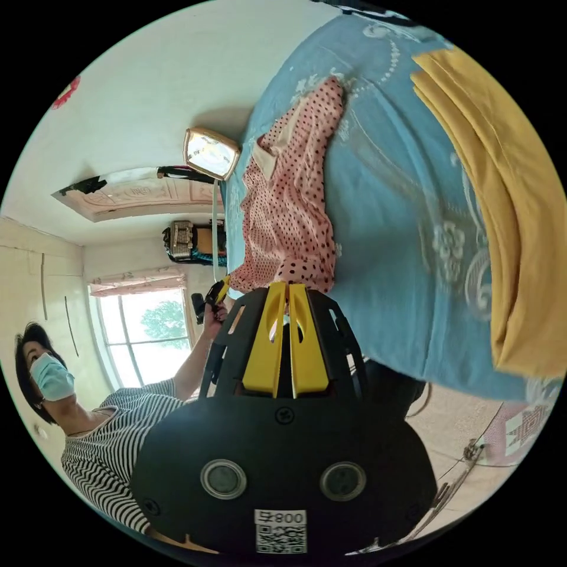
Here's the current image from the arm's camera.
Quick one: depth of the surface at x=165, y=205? About 1.959 m from the camera.
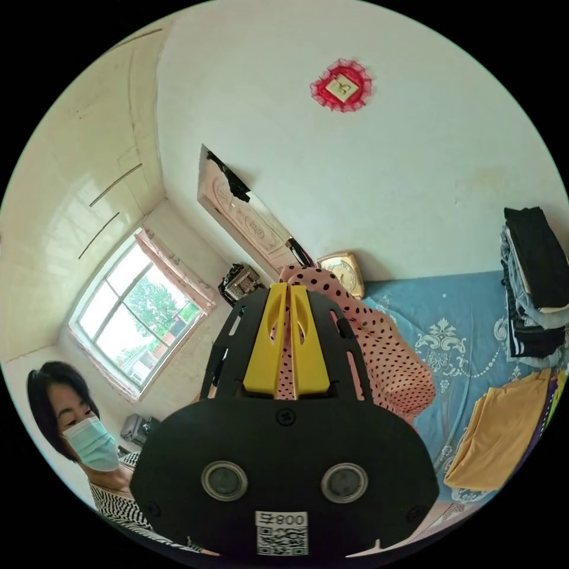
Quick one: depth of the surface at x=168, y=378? About 2.749 m from the camera.
